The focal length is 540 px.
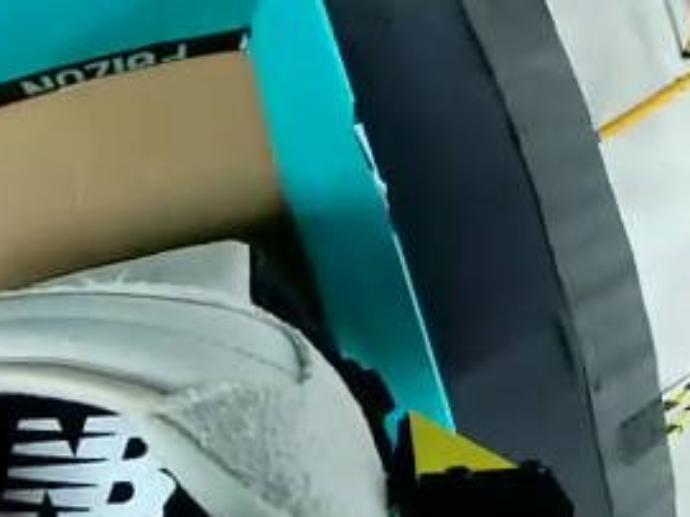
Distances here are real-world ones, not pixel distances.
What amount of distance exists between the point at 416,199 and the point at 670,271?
1437mm

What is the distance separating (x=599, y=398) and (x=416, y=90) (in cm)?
31.0

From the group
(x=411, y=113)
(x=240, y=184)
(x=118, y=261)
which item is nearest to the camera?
(x=118, y=261)

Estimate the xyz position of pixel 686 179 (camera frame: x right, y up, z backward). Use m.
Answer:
(1.134, 0.247, -1.510)

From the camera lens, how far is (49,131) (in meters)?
0.31

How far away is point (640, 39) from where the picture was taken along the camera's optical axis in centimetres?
151.1

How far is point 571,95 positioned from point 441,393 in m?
0.35

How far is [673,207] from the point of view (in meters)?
1.48

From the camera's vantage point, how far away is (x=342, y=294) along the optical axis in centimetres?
30.1

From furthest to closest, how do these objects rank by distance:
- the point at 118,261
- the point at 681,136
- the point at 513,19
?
the point at 681,136, the point at 513,19, the point at 118,261

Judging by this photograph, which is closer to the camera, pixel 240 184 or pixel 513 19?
pixel 240 184

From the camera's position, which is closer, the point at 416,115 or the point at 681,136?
the point at 416,115

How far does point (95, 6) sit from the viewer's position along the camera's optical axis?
0.775 feet

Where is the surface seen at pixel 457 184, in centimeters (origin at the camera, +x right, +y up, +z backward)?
(8.6, 5.7, -40.3)

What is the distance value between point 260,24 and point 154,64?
87 mm

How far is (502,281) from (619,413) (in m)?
0.18

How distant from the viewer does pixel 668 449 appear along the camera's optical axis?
453mm

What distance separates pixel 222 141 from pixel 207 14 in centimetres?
8.9

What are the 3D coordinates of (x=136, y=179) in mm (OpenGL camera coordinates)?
(-137, 50, -330)

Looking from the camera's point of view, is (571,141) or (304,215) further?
(571,141)

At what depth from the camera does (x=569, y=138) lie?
1.443 feet

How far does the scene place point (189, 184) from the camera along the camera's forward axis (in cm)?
33.9

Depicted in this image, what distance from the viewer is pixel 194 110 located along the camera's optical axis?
34.3 cm
